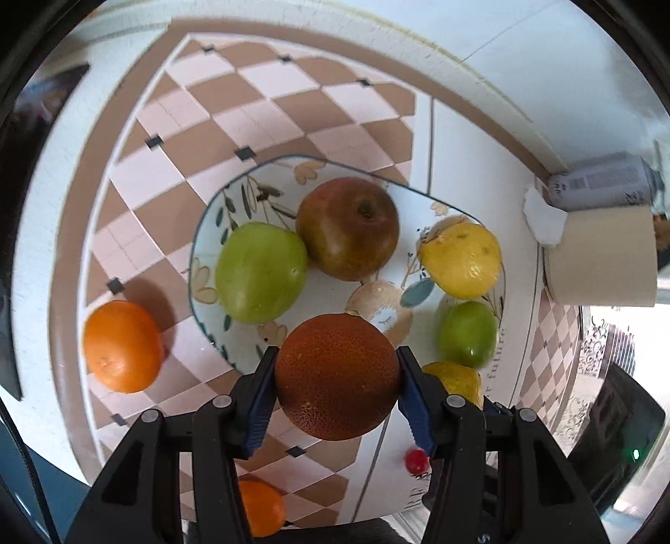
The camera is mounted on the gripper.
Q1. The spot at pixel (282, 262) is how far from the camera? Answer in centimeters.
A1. 12.7

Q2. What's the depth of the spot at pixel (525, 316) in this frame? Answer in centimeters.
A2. 28.8

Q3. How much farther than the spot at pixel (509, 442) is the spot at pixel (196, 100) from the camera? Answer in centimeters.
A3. 9.8

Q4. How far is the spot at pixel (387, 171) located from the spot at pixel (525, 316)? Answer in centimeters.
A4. 27.5

